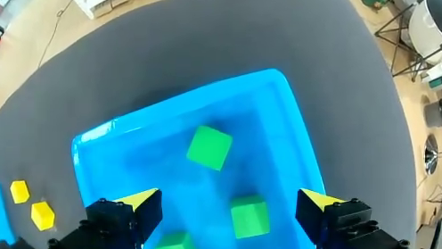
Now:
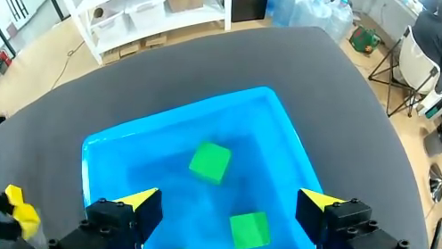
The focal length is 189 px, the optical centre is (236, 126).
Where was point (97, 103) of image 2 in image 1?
[83, 80]
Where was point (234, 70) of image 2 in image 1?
[235, 30]
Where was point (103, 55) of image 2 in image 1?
[94, 9]
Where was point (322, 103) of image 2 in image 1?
[333, 74]
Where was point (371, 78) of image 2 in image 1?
[377, 34]
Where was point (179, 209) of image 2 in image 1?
[179, 193]
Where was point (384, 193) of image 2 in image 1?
[384, 178]
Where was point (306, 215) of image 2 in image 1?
on the gripper
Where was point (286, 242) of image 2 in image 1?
[285, 224]
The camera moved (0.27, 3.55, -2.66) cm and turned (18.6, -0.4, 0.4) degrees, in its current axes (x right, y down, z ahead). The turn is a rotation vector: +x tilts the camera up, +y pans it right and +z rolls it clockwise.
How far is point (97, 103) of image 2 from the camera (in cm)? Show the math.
Same point in image 1: (83, 80)
Lens distortion: too large to triangulate
Depth by eye ≈ 22.2 cm
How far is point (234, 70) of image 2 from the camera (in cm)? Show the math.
Same point in image 1: (235, 30)
Lens distortion: too large to triangulate
Depth by eye ≈ 25.5 cm
